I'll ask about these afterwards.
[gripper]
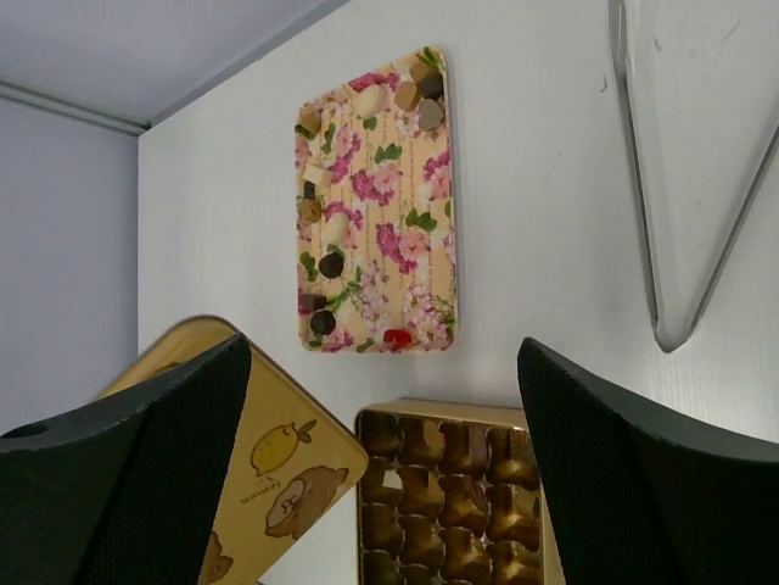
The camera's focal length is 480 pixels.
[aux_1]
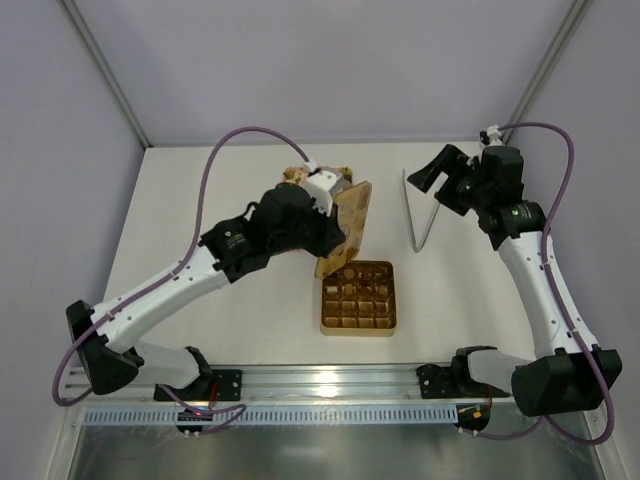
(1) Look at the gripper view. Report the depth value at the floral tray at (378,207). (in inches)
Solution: Around 19.7 inches.
